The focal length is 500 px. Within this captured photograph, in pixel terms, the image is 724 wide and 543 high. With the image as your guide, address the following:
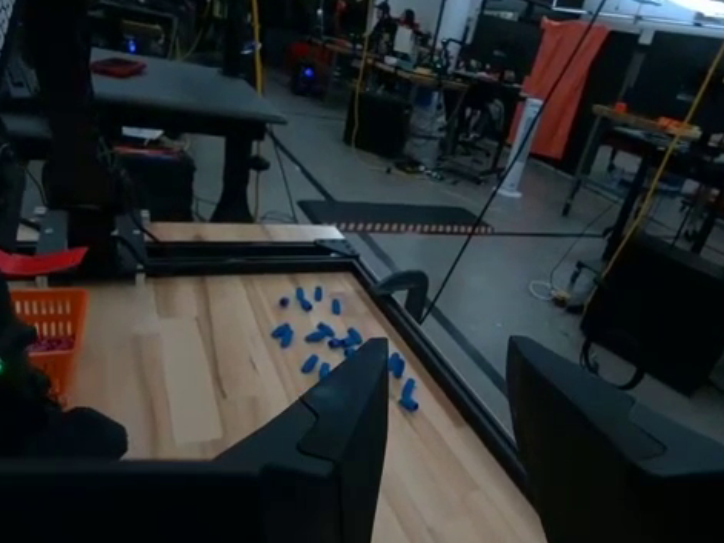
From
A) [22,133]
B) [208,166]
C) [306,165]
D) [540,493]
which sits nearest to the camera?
[540,493]

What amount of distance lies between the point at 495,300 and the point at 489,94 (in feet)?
8.484

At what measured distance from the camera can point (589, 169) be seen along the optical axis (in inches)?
177.15

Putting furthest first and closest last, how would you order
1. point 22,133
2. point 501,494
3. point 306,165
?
point 306,165 > point 22,133 > point 501,494

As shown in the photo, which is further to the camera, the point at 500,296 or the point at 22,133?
the point at 500,296

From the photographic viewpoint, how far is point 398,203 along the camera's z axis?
3785 mm

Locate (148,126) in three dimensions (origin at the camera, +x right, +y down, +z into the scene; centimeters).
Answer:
(-42.9, -29.2, 103.7)

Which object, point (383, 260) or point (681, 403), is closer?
point (681, 403)

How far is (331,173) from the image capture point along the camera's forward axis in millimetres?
4126

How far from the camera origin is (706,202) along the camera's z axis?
9.295 feet

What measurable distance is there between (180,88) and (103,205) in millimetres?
617

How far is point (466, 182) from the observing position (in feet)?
15.332

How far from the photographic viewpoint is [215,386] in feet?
1.732

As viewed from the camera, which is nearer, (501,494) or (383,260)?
(501,494)

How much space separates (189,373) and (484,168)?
472.7cm

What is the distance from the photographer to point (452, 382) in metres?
0.580

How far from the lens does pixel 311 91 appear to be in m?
6.228

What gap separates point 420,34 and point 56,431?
17.548 ft

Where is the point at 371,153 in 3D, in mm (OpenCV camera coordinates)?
(99, -1156, 4901)

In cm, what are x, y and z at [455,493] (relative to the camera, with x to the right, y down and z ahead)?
(8.7, 20.5, 45.7)

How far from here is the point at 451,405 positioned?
56.7cm

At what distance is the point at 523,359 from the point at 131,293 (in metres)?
0.644

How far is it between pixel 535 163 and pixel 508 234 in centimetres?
253.2
